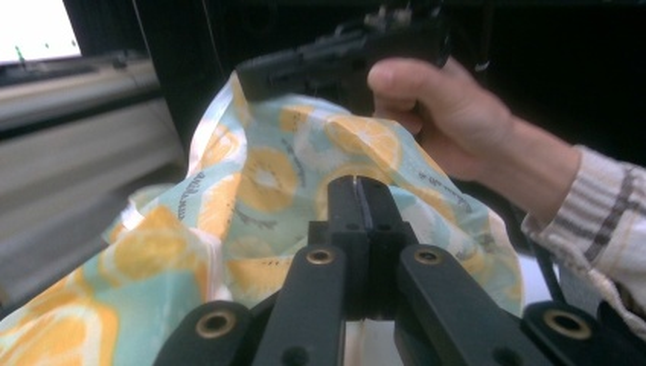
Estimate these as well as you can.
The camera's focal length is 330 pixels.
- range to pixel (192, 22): 1.52 meters
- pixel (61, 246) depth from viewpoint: 1.56 meters
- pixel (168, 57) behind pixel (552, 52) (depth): 0.73 meters
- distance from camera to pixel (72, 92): 1.30 meters
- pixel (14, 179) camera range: 1.19 meters
